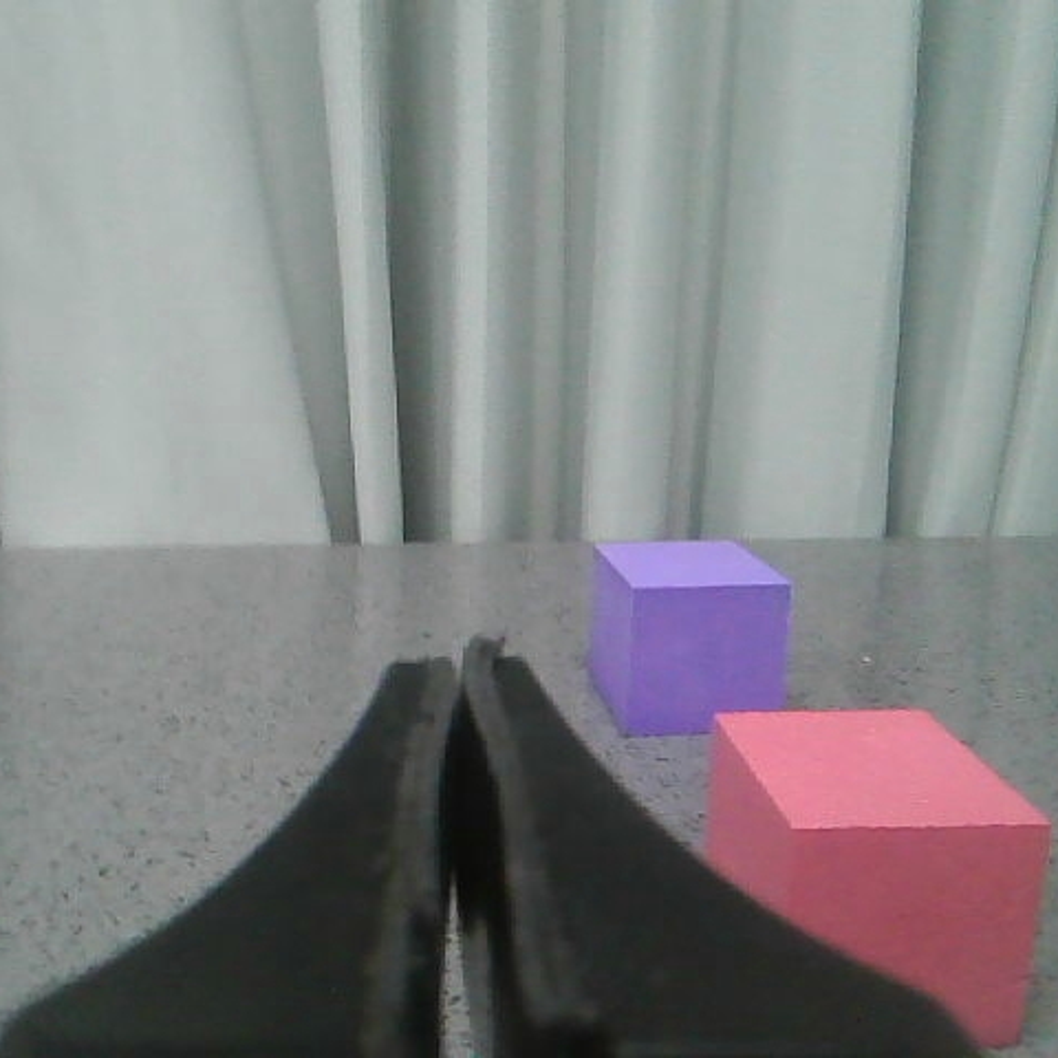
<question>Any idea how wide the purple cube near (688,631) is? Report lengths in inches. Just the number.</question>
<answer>3.2</answer>
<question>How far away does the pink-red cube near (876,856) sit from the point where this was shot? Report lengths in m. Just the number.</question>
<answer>0.241</answer>
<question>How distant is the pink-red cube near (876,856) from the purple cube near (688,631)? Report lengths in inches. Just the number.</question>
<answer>6.4</answer>
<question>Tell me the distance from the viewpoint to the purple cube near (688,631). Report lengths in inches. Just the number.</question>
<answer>15.8</answer>
